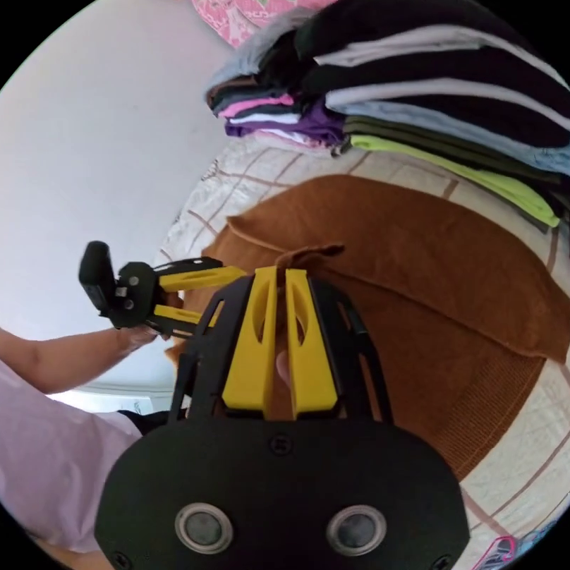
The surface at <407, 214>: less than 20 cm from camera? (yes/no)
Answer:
No.
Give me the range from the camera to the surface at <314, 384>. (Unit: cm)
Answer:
About 6 cm.
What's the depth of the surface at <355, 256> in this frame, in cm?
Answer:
The surface at <355, 256> sits about 28 cm away.
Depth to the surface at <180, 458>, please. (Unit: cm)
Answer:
Depth: 4 cm.
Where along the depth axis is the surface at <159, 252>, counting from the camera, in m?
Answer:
0.81 m, roughly.
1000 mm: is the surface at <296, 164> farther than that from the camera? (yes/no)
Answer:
No.
